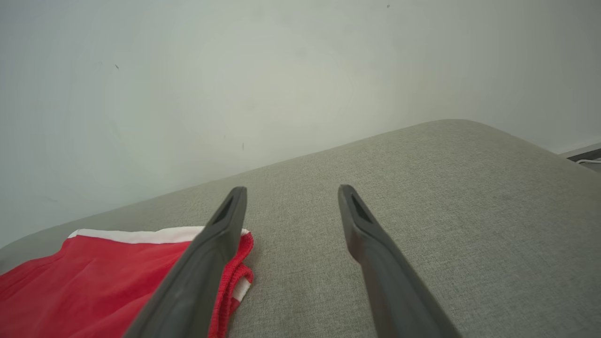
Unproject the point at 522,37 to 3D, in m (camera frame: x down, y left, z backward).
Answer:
(-0.317, -0.473, -0.460)

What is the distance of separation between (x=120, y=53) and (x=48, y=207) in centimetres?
49.6

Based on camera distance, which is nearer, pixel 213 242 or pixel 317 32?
pixel 213 242

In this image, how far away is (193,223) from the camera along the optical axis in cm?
30.0

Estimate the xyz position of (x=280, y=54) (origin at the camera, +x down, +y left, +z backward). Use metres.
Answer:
(-0.268, 0.043, -0.464)

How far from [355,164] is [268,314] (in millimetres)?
230

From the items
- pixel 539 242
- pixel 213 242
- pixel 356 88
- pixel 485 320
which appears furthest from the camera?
pixel 356 88

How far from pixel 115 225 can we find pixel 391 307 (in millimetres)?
436

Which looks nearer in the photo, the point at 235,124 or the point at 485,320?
the point at 485,320

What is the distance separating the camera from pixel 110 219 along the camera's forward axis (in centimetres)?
38.8

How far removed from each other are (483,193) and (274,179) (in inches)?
10.15

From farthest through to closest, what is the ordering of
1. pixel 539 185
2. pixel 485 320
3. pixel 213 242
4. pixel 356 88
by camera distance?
pixel 356 88 > pixel 539 185 > pixel 485 320 > pixel 213 242

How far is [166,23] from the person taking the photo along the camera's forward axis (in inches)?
16.81

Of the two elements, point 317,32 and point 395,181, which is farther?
point 317,32

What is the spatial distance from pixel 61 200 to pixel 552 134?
4.345ft

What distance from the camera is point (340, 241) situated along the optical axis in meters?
0.22

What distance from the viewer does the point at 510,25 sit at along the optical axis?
17.68 inches

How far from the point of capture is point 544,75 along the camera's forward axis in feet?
1.63

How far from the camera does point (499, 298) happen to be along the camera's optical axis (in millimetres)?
147

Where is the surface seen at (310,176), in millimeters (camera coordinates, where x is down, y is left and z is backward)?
(-14, -14, -334)

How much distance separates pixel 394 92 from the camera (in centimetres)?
50.8

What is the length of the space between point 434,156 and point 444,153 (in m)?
0.01

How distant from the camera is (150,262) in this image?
0.25m
